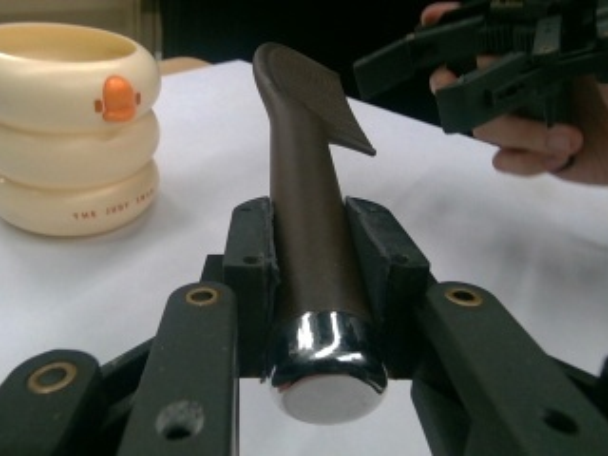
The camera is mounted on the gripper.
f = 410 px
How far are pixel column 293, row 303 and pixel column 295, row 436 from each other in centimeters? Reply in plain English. That's roughly 11.7 centimetres.
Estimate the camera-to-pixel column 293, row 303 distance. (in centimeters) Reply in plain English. It's about 7.1 centimetres away.
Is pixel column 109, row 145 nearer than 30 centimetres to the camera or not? Yes.
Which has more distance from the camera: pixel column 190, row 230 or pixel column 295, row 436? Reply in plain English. It would be pixel column 190, row 230.
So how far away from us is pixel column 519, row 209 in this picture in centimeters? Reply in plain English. Estimated at 37.0 centimetres.
